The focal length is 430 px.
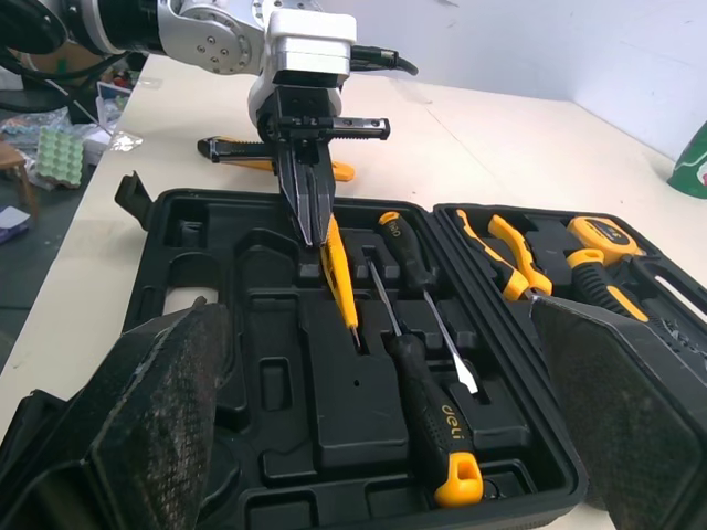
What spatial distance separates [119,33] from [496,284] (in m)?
0.316

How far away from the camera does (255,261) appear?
276mm

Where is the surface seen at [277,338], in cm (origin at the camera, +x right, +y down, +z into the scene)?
(-4.0, 3.8, 22.9)

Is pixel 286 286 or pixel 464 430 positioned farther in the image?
pixel 286 286

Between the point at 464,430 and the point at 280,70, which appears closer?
the point at 464,430

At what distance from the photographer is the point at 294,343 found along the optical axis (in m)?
0.227

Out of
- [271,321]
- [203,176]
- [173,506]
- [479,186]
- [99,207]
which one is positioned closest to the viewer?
[173,506]

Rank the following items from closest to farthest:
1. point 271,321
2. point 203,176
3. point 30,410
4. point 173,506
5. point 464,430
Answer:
point 173,506, point 30,410, point 464,430, point 271,321, point 203,176

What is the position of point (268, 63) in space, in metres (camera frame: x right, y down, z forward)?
(-0.049, -0.116, 0.250)

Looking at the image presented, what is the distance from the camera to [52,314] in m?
0.230

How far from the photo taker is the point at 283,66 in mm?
236

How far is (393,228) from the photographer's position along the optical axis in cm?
30.4

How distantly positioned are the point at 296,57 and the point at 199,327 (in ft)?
0.648

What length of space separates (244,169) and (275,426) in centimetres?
26.3

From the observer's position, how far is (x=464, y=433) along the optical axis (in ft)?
0.600

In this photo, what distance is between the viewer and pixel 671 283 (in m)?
0.322

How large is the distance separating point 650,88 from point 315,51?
0.702 meters

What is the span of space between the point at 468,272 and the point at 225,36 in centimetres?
23.5

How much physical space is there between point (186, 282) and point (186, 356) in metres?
0.186

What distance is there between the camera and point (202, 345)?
0.268 feet

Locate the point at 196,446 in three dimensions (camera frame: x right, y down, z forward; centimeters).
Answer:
(-2.7, 3.1, 7.4)

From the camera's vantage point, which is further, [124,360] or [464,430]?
[464,430]

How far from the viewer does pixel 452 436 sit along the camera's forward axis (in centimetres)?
18.0
